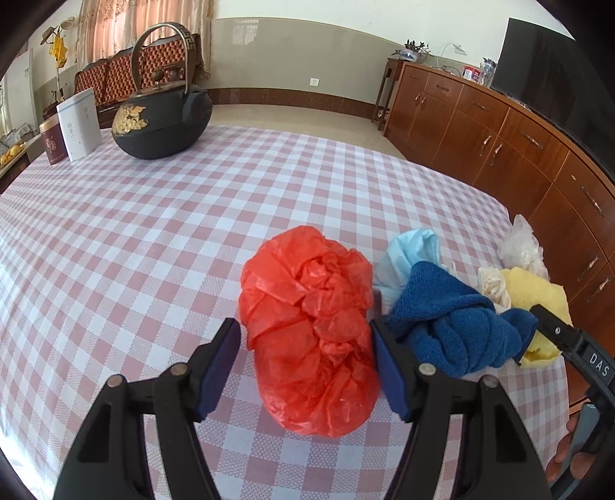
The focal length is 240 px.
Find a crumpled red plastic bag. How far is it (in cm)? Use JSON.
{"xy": [311, 327], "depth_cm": 9.1}
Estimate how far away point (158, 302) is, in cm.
13.2
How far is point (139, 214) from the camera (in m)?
0.181
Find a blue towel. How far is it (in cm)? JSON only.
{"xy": [454, 327], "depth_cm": 10.3}
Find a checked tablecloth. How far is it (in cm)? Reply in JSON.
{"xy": [154, 239], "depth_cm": 16.5}
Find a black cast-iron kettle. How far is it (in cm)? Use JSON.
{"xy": [163, 123], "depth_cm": 20.1}
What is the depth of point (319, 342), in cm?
8.9
